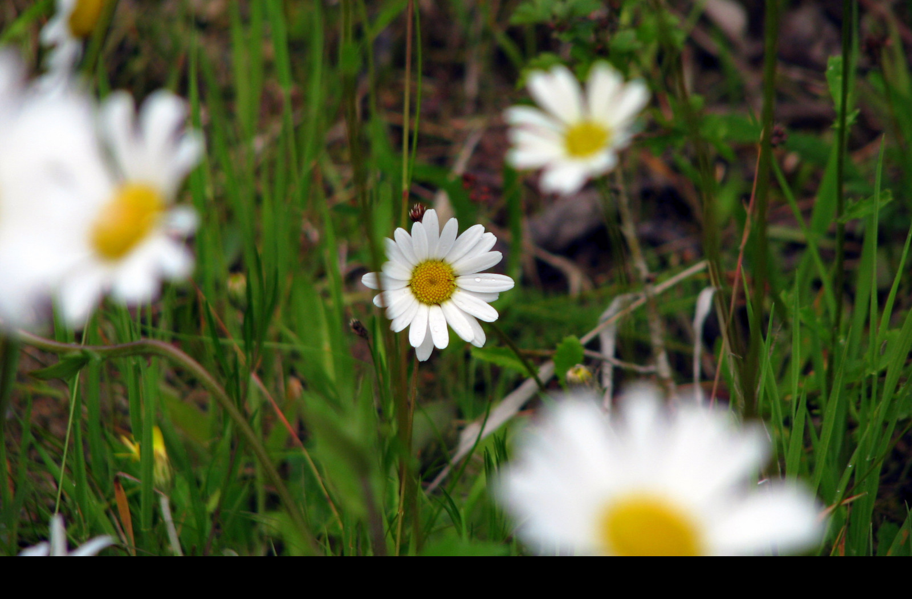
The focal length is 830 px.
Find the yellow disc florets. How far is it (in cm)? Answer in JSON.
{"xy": [648, 527], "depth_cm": 12.3}
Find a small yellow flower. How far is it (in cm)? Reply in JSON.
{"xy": [157, 457], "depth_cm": 24.4}
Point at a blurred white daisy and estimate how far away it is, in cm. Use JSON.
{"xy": [650, 485], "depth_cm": 12.8}
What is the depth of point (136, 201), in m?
0.12
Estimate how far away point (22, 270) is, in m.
0.11
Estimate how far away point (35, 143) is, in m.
0.12
